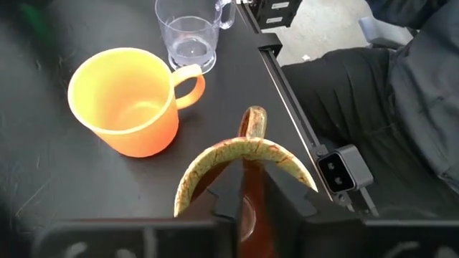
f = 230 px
Q1. Tool tip moves 200 mm along its heading. Still short of the orange cup afterwards?
A1. No.

Q2. Looking at this frame, should the TCP go left to align with the orange cup?
A2. Yes.

Q3. how far till the fingertips are even with the brown mug
Measure in mm.
A3. Approximately 64 mm.

